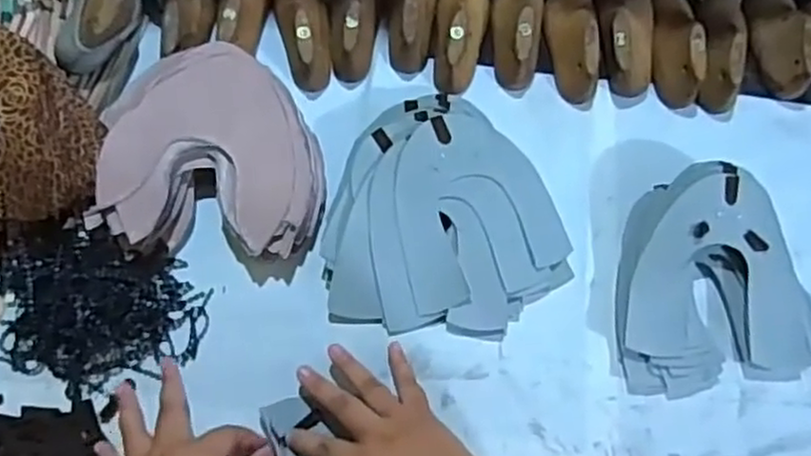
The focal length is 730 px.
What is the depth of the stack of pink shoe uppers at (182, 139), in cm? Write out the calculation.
Opposite edges: (96, 159), (324, 160)
Physical span ≈ 20.6 cm
Span in pixels = sqrt((324 - 96)^2 + (160 - 159)^2) = 228 px
Depth = focal length * physical span / span in pixels = 730 * 20.6 / 228 = 66.0 cm
